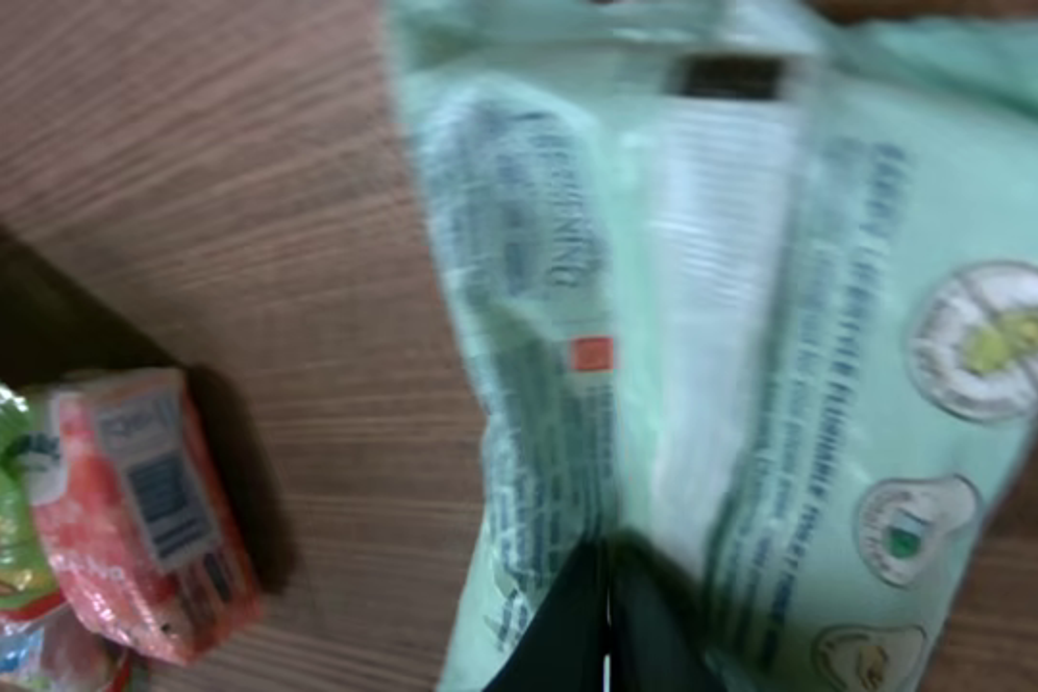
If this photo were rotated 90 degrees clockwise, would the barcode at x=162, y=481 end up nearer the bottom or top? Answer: top
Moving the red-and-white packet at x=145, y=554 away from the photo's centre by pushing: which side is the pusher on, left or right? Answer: right
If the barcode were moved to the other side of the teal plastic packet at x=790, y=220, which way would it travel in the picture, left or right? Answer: right
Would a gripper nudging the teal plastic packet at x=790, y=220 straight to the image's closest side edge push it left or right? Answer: right
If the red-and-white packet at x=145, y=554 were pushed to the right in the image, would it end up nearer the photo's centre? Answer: yes
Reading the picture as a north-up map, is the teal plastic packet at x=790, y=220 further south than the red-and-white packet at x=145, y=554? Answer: no
